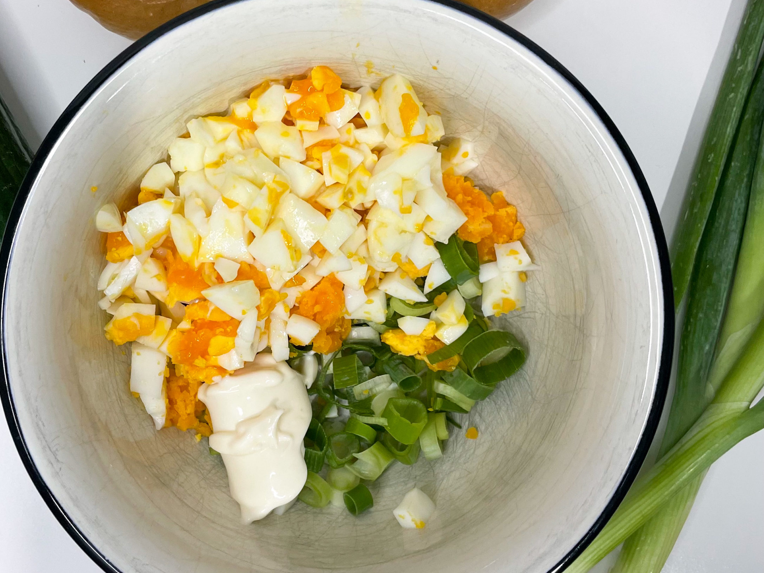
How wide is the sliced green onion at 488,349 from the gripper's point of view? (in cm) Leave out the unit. 1.8
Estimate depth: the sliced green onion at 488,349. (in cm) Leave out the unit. 28.9
